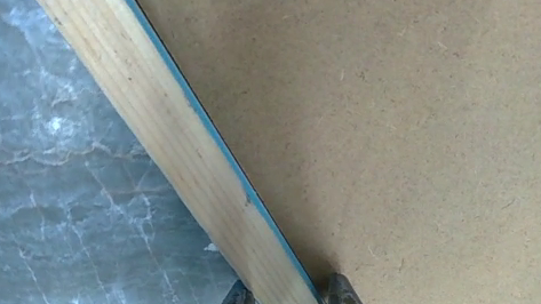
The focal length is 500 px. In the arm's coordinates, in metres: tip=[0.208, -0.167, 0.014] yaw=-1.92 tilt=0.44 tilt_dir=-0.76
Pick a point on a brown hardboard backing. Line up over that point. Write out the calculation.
Brown hardboard backing: at (492, 113)
Going straight down, the gripper lands at: (293, 288)
Gap right in the picture ≈ 0.059 m
Gap up in the picture ≈ 0.049 m
Picture right, in the arm's axes = (cos(yaw), sin(yaw)) = (cos(-1.92), sin(-1.92)) = (-0.342, -0.940)
Picture up, in the arm's axes = (-sin(yaw), cos(yaw)) = (0.940, -0.342)
Move = gap right × picture right + gap up × picture up = 0.059 × (-0.342, -0.940) + 0.049 × (0.940, -0.342) = (0.026, -0.072) m
Target = tip + move = (0.208, -0.167) + (0.026, -0.072) = (0.234, -0.239) m
Distance to move = √(0.026² + (-0.072)²) = 0.077 m
Lined up already (within 0.02 m)? 0.077 ≥ 0.02, so no
